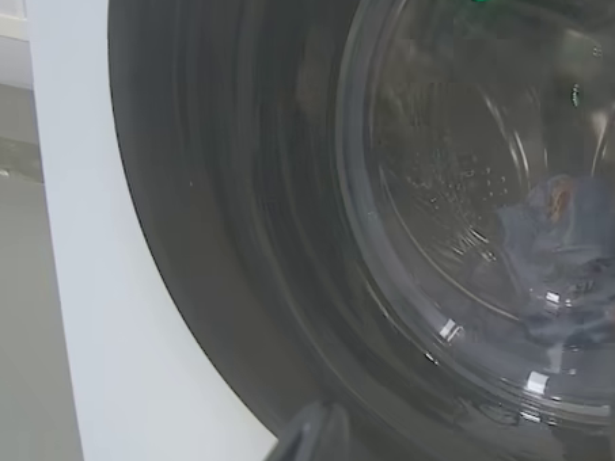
Roughly how far is point (156, 84) from point (312, 19) in the actual scene in centimetres?
7.2 centimetres
What's the z-distance of point (312, 19) from the camera in centimetres?
30.6 centimetres
Taking depth into account, what's the distance between point (145, 347) and point (429, 33) in centimetres?
24.2 centimetres
Please estimate how far point (447, 368) lies from point (50, 87). In centimetres, please.
24.3 centimetres
